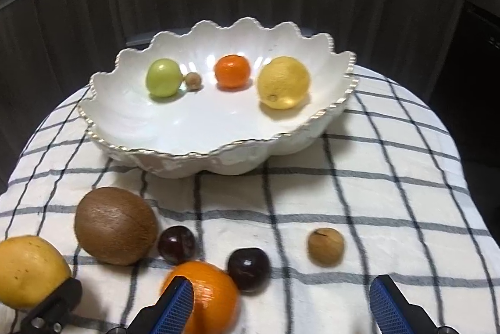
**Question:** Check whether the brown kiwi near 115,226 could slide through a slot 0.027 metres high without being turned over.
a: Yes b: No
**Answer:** b

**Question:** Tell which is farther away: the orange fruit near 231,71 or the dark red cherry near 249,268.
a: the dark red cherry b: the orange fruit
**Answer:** b

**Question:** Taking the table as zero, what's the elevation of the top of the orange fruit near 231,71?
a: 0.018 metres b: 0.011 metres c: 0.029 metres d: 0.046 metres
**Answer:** d

